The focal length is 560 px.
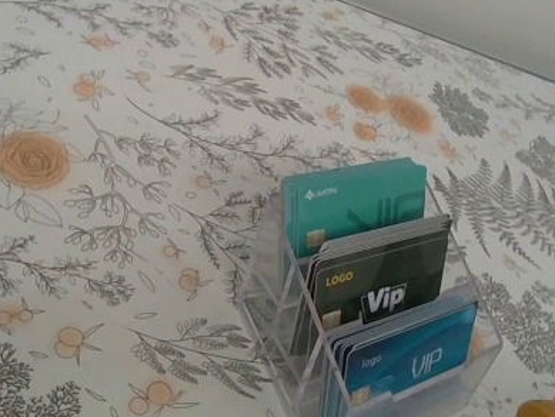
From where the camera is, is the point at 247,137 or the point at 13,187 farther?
the point at 247,137

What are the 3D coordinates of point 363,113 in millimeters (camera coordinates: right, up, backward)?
(64, 72, -437)

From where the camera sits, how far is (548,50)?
643 mm

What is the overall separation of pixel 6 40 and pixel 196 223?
6.61 inches

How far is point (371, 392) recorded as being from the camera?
262 millimetres

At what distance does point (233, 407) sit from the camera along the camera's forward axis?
261 millimetres

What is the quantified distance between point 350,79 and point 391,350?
25.9 centimetres

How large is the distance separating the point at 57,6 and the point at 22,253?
19.6 centimetres

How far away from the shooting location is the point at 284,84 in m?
0.419

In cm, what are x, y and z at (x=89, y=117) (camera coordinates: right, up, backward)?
(-11.2, 5.4, -32.8)

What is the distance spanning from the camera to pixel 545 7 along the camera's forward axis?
60.3 cm

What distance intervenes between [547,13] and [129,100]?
18.57 inches

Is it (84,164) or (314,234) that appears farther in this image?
(84,164)

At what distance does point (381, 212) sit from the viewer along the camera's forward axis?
29.3cm

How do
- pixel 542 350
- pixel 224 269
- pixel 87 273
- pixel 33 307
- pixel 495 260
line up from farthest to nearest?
pixel 495 260
pixel 542 350
pixel 224 269
pixel 87 273
pixel 33 307

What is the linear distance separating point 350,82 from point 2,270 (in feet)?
0.998

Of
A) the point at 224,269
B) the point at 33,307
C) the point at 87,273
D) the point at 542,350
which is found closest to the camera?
the point at 33,307

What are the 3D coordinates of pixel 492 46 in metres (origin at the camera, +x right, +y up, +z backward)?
(0.234, 0.176, -0.638)

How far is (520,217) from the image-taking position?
0.439 m

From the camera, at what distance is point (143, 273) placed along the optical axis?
282mm

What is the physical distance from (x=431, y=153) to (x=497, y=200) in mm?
60

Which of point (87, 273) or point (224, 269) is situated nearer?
point (87, 273)

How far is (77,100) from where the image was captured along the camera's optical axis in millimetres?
331
